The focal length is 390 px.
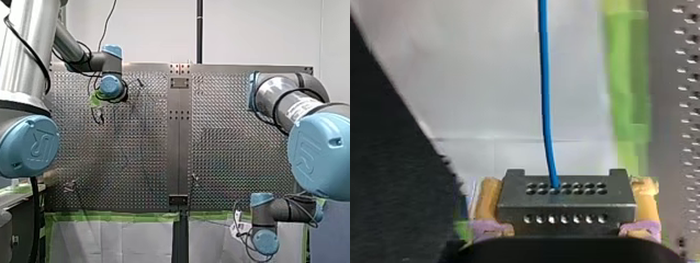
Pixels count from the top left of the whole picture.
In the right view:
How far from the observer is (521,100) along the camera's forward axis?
45.6 cm

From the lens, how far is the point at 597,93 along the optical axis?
16.09 inches

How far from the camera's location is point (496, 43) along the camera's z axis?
42.0 cm

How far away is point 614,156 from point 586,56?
133 millimetres

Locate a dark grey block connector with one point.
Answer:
(565, 208)

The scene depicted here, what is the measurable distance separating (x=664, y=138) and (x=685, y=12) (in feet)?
0.47

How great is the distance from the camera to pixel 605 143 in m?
0.45

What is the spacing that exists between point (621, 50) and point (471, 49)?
0.551ft

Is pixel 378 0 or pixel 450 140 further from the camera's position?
pixel 450 140

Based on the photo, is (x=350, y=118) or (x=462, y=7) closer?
(x=462, y=7)

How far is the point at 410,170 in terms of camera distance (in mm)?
549

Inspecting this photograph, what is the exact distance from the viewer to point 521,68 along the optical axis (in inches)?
16.83

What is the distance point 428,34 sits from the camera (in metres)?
0.45

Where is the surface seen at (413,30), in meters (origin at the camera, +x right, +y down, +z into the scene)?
(-0.124, -0.114, 0.454)

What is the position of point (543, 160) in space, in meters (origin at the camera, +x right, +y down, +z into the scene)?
(0.024, 0.038, 0.505)

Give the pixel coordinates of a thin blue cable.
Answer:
[546, 72]

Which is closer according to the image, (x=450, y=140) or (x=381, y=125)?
(x=381, y=125)

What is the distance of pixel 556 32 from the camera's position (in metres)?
0.38

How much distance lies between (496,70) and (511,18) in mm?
69
